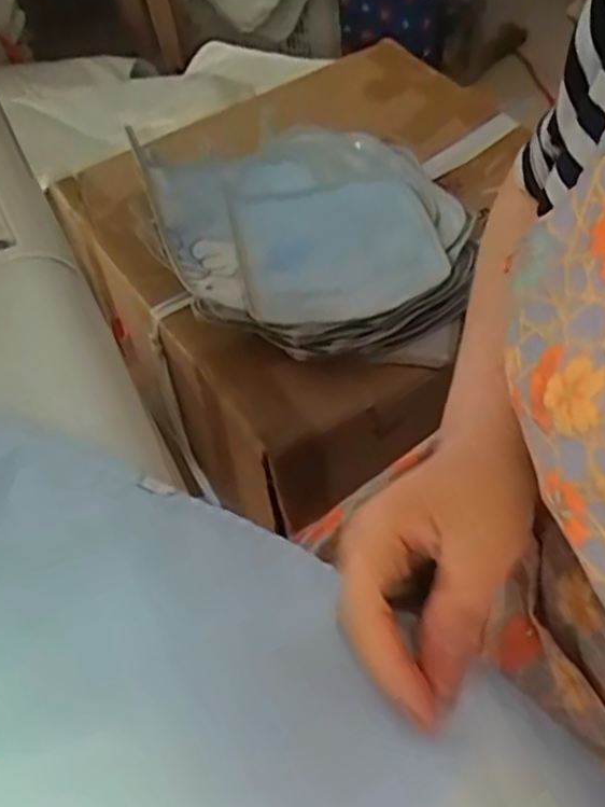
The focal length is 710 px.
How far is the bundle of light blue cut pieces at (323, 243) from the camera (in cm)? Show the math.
Endpoints: (157, 238), (477, 238)
Real span ~ 33.7 cm
Apparent span = 477 - 157 = 320 px
Distance from the camera = focal length * real span / apparent span = 710 * 33.7 / 320 = 74.8 cm
